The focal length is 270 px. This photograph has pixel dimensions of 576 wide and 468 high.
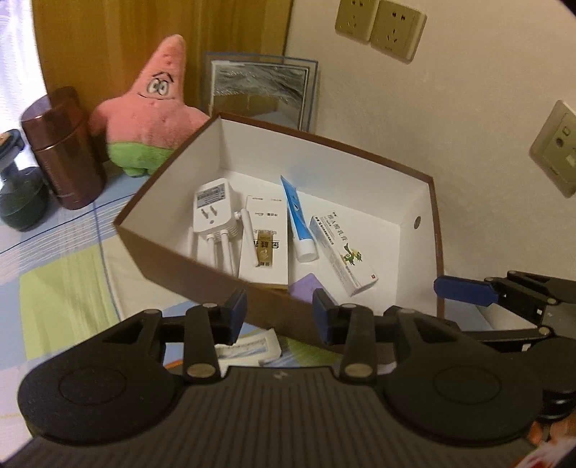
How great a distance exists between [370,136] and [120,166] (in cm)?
44.5

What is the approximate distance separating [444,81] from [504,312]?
372 mm

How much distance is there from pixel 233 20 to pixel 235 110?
0.192 m

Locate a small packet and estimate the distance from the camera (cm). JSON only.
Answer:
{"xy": [248, 347], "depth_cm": 26.7}

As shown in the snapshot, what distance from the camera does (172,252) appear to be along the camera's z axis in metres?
0.223

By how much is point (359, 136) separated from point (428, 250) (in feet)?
0.857

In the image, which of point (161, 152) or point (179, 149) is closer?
point (179, 149)

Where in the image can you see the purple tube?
[306,288]

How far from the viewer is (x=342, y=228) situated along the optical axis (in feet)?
1.252

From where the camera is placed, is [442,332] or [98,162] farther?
[98,162]

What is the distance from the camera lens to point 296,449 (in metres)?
0.037

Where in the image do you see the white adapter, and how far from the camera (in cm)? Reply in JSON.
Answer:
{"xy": [212, 208], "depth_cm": 34.4}

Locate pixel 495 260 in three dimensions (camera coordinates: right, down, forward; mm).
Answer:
(322, 48, 306)

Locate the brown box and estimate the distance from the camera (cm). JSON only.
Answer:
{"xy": [202, 273], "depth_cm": 23.2}

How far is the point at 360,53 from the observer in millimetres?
372

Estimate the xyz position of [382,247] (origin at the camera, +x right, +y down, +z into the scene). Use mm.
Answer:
(162, 30, 404)

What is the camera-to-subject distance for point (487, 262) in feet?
1.050

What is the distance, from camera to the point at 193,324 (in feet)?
0.282

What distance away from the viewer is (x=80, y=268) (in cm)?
31.1

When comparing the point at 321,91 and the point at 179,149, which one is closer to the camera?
the point at 179,149

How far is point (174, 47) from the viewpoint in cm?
34.2
